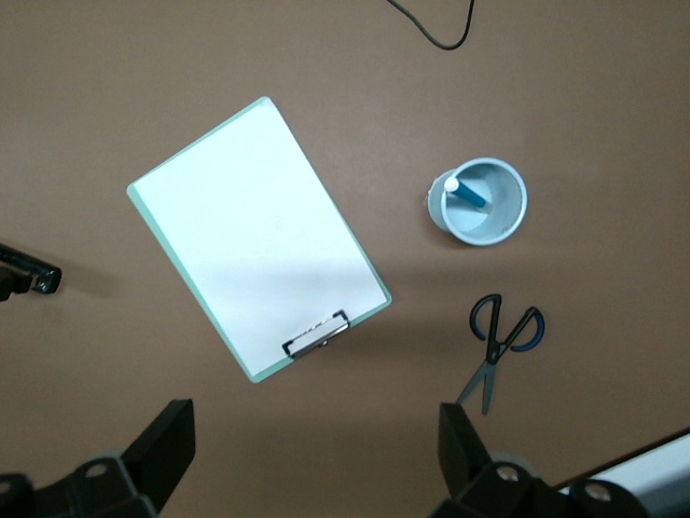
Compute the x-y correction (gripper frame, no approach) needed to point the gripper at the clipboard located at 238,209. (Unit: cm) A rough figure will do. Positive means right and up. [-13, 8]
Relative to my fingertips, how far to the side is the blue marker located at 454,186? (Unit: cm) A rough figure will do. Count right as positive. 12
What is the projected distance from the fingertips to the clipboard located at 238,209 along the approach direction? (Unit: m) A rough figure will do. 0.39
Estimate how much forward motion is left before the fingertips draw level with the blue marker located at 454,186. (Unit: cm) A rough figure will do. 26
